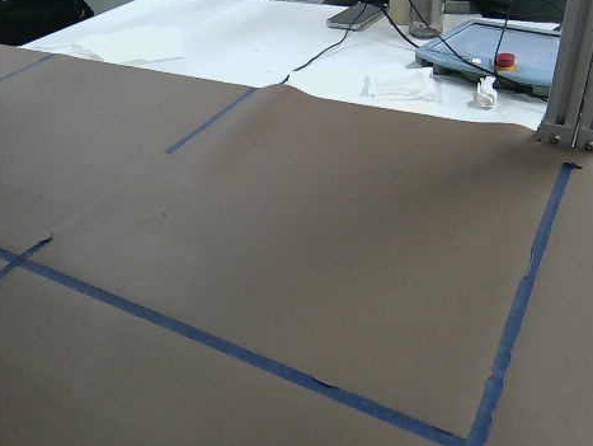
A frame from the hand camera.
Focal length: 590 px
Calculate the distance from the point at (102,167) to the point at (528,139). (Unit: mm) About 466 millimeters.
Estimate how far from the lens the point at (348,189) is. (Unit: mm) Estimated at 579 millimeters.
Can you measure the point at (348,189) to the point at (272,150) in mm? My estimate is 118 millimeters.
The point at (132,38) and the point at (84,165): which is further from the camera? The point at (132,38), by depth.
